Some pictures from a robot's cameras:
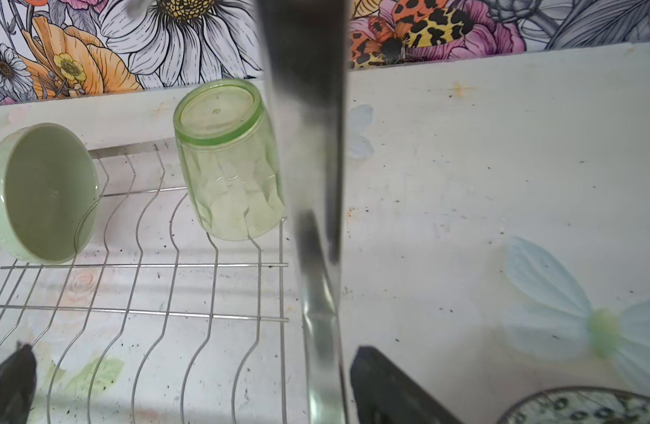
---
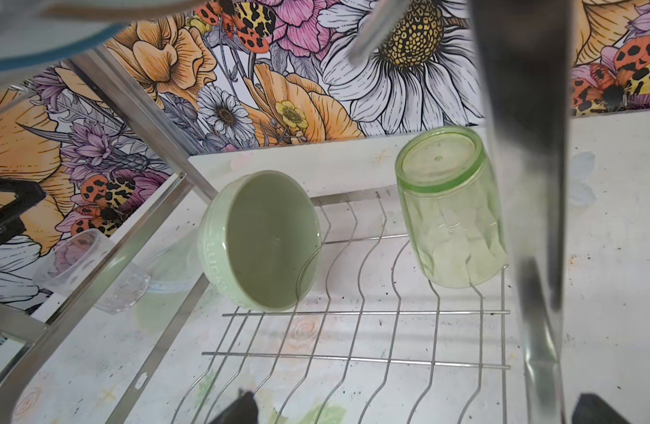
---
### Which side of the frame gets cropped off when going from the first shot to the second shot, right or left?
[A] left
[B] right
[B]

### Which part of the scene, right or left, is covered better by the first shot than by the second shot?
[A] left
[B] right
[B]

